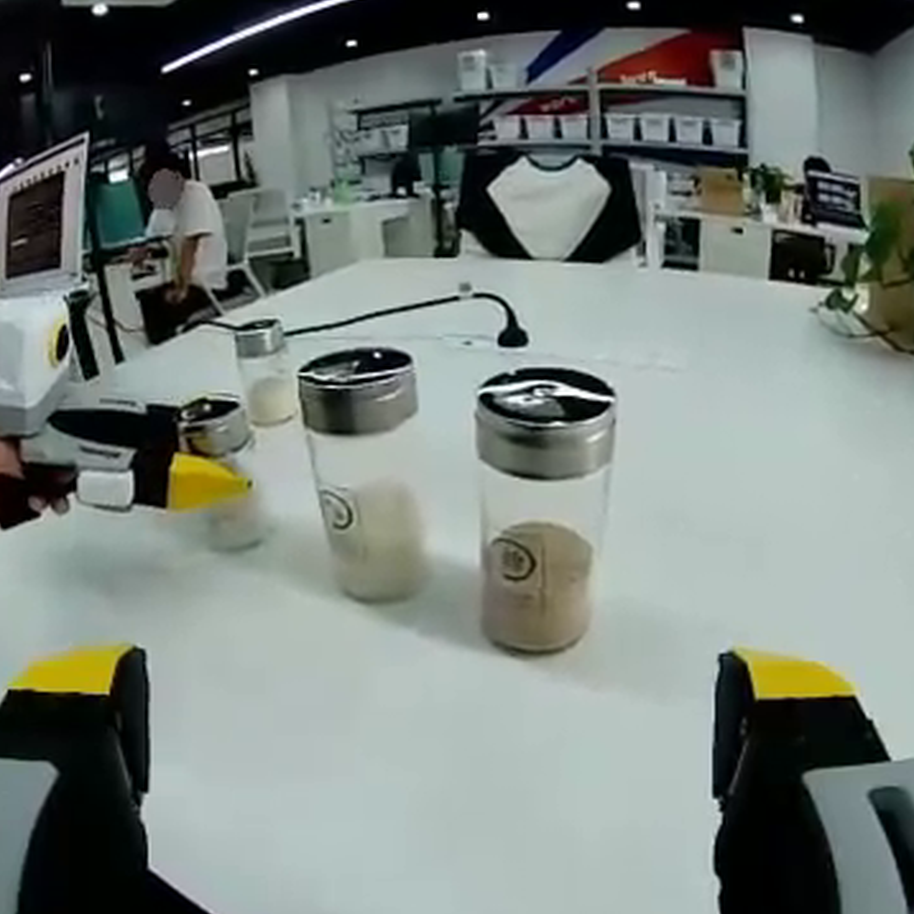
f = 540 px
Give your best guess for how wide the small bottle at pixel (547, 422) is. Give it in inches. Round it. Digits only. 2
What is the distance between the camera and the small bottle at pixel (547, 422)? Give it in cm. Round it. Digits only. 18
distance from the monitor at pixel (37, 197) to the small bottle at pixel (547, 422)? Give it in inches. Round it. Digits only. 37
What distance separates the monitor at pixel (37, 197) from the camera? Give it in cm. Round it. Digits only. 67
